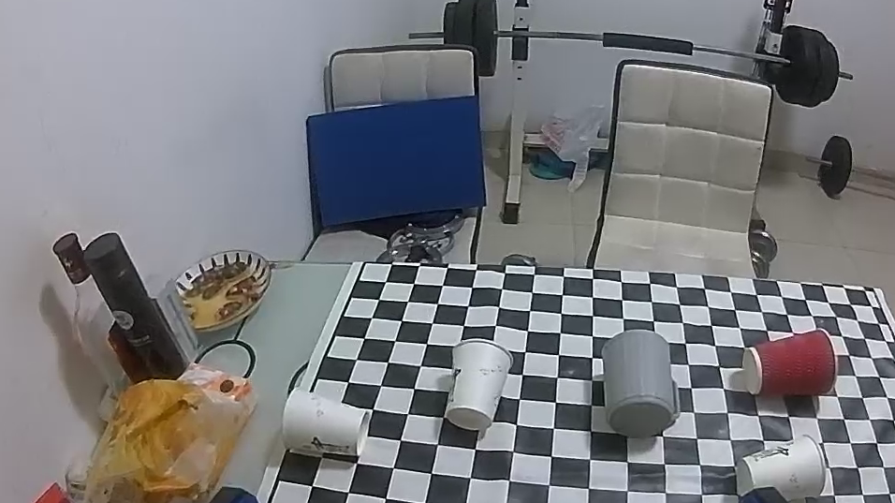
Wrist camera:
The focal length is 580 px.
Along the image's vertical axis, the red cup seen at (x=789, y=362) is displaced from the yellow bag seen at (x=165, y=466) in this direction: up.
Carrying the red cup seen at (x=789, y=362) to the yellow bag seen at (x=165, y=466) means a horizontal move to the left in the frame.
The white paper cup seen at (x=478, y=383) lies, in relation to the dark bottle, on the right side of it in the image.
